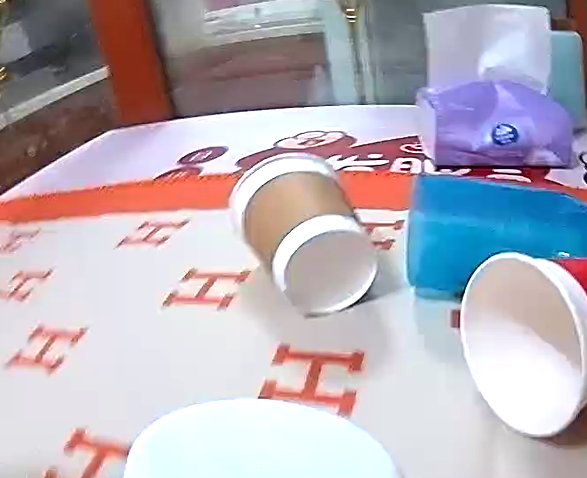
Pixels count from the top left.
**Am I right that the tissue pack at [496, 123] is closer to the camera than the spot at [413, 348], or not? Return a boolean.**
False

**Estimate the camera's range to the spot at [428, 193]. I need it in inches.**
Seen from the camera, the spot at [428, 193] lies at a depth of 11.8 inches.

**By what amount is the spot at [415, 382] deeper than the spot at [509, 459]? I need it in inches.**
From the viewpoint, the spot at [415, 382] is farther than the spot at [509, 459] by approximately 2.0 inches.

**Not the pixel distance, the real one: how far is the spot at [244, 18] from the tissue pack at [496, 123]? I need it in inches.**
Between the spot at [244, 18] and the tissue pack at [496, 123], the distance is 19.3 inches.

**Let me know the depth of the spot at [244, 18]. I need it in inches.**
The spot at [244, 18] is at a depth of 32.5 inches.

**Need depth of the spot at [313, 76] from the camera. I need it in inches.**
The depth of the spot at [313, 76] is 33.4 inches.

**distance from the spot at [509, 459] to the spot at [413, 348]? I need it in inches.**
A straight line from the spot at [509, 459] to the spot at [413, 348] would be 3.4 inches long.

